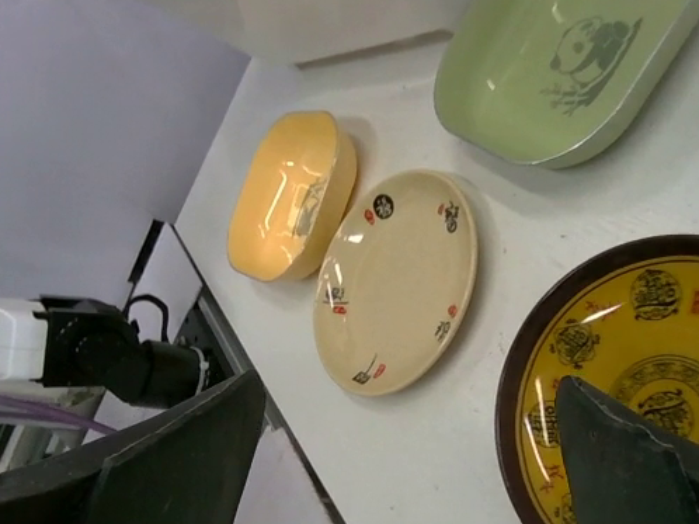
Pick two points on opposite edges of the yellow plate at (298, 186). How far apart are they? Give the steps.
Real size ~ 14.4 cm
Edge pixels: (263, 280), (326, 112)
Size in pixels = sqrt((326 - 263)**2 + (280 - 112)**2) = 179 px
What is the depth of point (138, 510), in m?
0.087
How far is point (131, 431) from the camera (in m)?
0.100
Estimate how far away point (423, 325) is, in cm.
34.5
